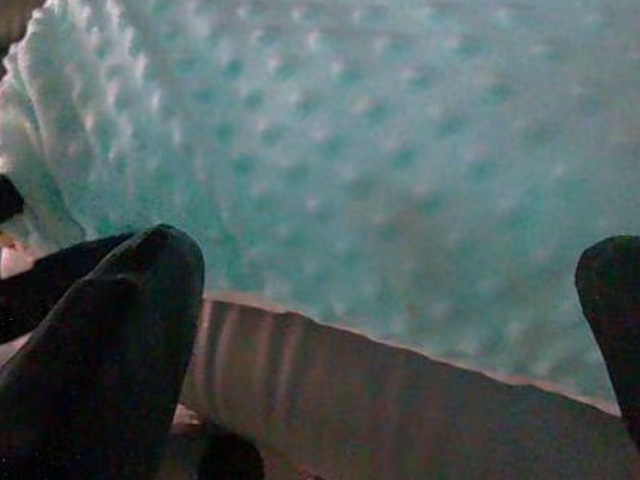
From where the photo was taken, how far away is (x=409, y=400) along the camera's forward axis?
320 mm

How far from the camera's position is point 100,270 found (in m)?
0.084

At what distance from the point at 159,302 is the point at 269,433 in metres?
0.342

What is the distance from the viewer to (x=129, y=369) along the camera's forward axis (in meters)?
0.070

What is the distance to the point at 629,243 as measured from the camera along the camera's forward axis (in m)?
0.097

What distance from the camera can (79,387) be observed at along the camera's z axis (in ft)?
0.206

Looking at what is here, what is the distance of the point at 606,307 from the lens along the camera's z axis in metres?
0.092

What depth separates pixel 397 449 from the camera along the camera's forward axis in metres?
0.332

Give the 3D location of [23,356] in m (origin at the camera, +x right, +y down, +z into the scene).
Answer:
(-0.034, 0.013, 0.067)

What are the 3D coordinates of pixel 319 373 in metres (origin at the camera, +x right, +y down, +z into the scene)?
(0.000, 0.080, 0.352)

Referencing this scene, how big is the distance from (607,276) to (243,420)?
1.156ft

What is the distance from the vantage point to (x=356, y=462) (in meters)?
0.356

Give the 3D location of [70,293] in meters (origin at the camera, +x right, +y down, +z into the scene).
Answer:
(-0.033, 0.007, 0.077)

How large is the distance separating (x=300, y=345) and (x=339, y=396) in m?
0.038

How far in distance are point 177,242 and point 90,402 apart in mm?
38

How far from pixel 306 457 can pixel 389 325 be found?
0.813ft

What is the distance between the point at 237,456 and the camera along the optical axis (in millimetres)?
469
